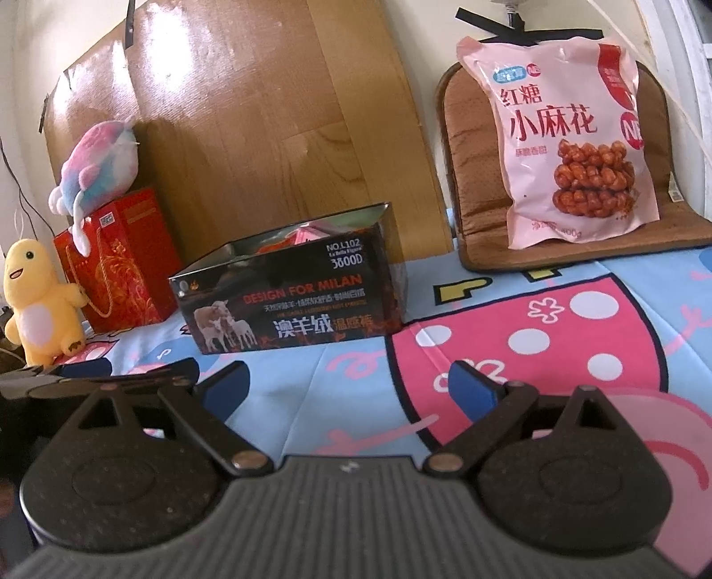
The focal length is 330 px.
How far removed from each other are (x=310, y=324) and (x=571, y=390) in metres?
0.187

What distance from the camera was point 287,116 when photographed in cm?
37.4

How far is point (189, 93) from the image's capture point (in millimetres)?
381

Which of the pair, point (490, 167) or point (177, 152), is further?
point (177, 152)

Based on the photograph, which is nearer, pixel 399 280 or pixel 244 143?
pixel 399 280

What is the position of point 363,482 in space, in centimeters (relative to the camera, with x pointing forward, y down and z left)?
(5.0, 3.3, -0.3)

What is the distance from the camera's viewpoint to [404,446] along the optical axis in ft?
0.483

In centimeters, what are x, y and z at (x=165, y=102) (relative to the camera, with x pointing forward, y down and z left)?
(39.4, -28.0, 27.6)

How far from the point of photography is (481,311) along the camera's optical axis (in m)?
0.235

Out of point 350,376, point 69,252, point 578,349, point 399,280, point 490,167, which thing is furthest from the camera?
point 69,252

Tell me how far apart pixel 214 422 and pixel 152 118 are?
530 mm

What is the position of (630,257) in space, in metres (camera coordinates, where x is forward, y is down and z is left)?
(0.222, -0.027, -0.262)

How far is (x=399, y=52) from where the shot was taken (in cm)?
32.0

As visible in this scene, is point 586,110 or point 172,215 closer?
point 586,110

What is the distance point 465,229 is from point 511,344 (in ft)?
0.763

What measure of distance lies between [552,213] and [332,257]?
23.2 centimetres

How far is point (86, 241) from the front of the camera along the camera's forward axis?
34.6 cm

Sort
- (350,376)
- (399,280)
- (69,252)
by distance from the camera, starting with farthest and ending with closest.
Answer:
(69,252)
(399,280)
(350,376)

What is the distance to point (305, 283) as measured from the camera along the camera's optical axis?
241mm

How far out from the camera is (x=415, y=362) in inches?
8.09

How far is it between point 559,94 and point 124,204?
540mm

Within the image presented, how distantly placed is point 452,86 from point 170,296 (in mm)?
486

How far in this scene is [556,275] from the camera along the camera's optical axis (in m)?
0.244
